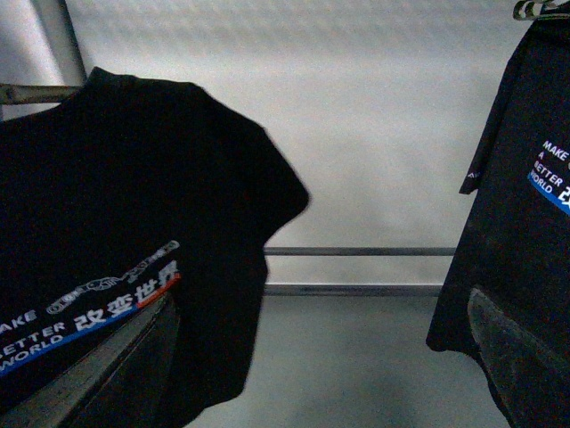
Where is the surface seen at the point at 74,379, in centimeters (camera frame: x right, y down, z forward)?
(-4.1, 3.1, 6.8)

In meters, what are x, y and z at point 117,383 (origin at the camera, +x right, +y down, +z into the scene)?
(-0.034, 0.033, 0.070)

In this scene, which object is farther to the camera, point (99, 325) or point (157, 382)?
point (99, 325)

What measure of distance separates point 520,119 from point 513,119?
12mm

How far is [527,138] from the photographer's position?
0.59 metres

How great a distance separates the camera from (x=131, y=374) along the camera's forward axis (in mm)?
75

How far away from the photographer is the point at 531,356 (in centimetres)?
7.6

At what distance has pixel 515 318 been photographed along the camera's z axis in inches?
3.21

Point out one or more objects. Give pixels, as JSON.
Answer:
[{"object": "wire hook", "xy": [535, 10]}]

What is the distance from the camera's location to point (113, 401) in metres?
0.07

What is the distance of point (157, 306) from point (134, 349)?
15 millimetres

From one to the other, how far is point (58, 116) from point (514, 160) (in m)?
0.68

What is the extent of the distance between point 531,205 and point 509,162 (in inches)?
3.38

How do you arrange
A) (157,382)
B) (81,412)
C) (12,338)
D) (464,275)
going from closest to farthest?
1. (81,412)
2. (157,382)
3. (12,338)
4. (464,275)

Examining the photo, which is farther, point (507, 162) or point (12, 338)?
point (507, 162)

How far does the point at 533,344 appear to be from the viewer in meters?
0.07

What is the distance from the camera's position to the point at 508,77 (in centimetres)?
60.4

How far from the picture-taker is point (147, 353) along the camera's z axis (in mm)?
81
